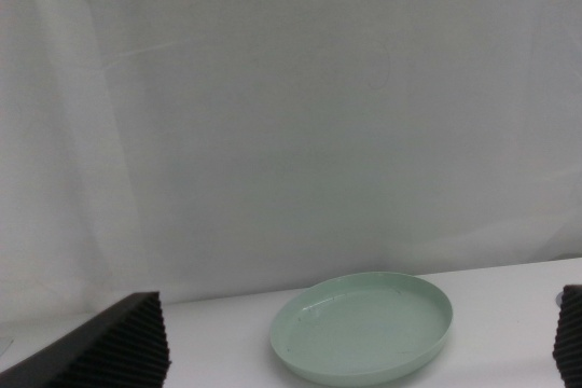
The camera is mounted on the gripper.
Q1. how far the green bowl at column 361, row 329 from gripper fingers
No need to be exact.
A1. Distance is 0.40 m.

